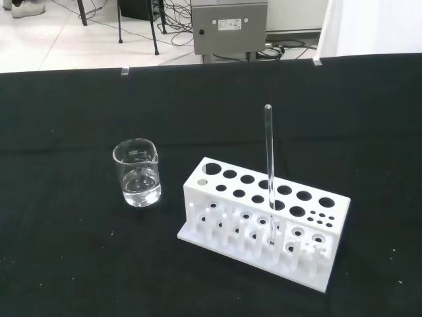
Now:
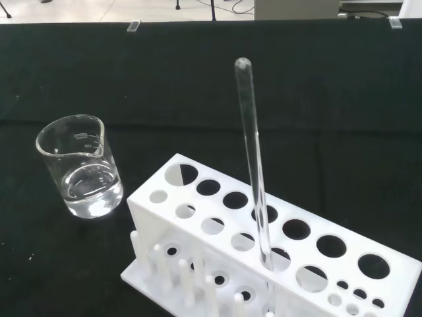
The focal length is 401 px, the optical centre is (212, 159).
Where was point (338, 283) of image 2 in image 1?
[310, 212]
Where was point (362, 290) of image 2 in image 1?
[323, 213]
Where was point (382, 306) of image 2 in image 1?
[333, 219]
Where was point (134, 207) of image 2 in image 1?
[188, 189]
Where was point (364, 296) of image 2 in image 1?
[324, 216]
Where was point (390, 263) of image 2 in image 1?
[334, 200]
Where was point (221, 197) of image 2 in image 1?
[238, 178]
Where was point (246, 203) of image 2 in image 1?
[254, 180]
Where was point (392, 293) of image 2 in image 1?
[337, 212]
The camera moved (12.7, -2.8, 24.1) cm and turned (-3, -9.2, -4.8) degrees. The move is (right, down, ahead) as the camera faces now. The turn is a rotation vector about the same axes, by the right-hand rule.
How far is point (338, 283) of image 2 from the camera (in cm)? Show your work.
Same point in image 1: (310, 212)
Lens distortion: small
Without the rotation = (310, 212) rotated by (3, 9.2, 4.8) degrees = (376, 204)
Parallax in y = 204 − 283 = -79 px
Pixels from centre = 204 − 159 = 45 px
Depth = (focal length × move down − pixels from centre × move ahead) ÷ parallax = (401 × (-2.8) − 45 × 24.1) ÷ (-79) = (-1122.8 − 1084.5) ÷ (-79) = -2207.3 ÷ (-79) = 27.9 cm
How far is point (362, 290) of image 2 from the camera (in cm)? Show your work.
Same point in image 1: (323, 213)
Lens distortion: small
Without the rotation = (323, 213) rotated by (3, 9.2, 4.8) degrees = (391, 207)
Parallax in y = 207 − 290 = -83 px
Pixels from centre = 207 − 159 = 48 px
Depth = (focal length × move down − pixels from centre × move ahead) ÷ parallax = (401 × (-2.8) − 48 × 24.1) ÷ (-83) = (-1122.8 − 1156.8) ÷ (-83) = -2279.6 ÷ (-83) = 27.5 cm
